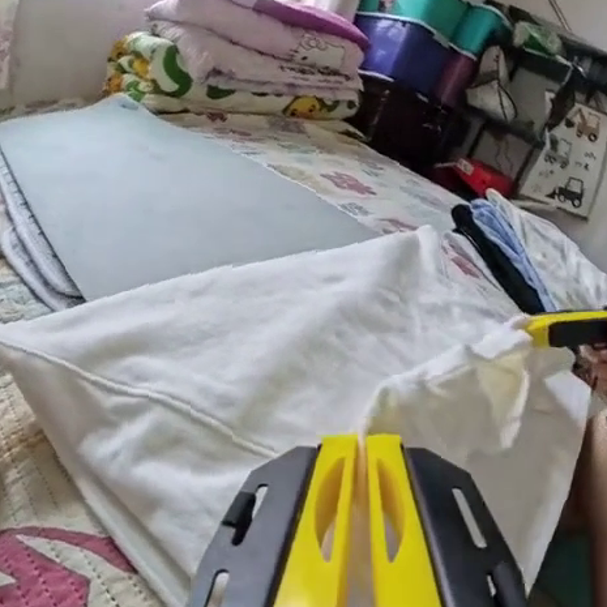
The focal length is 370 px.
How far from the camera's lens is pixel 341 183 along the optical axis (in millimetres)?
1055

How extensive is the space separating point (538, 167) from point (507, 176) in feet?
0.74

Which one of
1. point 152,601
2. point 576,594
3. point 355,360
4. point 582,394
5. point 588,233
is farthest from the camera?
point 588,233

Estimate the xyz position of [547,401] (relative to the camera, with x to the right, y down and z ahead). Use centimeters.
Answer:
(33.2, 11.4, 41.6)

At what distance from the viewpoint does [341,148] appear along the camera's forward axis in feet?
5.16

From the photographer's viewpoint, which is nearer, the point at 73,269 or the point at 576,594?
the point at 73,269

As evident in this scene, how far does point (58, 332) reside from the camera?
0.26 meters

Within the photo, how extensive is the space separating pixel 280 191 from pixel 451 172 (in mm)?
2011

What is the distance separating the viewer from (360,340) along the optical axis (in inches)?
14.67

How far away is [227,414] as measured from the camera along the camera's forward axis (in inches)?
9.97

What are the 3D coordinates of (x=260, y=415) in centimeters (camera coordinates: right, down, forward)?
(-3.3, 8.2, 26.5)

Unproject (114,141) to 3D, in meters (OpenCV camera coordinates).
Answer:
(-0.495, -0.455, 0.897)

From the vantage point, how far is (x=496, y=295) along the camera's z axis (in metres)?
0.74

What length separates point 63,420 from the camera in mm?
232

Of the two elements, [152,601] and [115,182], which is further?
[115,182]

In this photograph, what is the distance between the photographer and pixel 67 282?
391mm

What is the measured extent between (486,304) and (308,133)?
4.465 feet

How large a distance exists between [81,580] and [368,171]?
1368 mm

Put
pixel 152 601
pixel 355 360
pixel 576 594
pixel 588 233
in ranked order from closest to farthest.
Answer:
1. pixel 152 601
2. pixel 355 360
3. pixel 576 594
4. pixel 588 233

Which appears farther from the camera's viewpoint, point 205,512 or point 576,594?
point 576,594

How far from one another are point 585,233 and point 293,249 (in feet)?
8.53

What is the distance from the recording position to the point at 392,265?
1.704 feet

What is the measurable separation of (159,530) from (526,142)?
299.4 cm
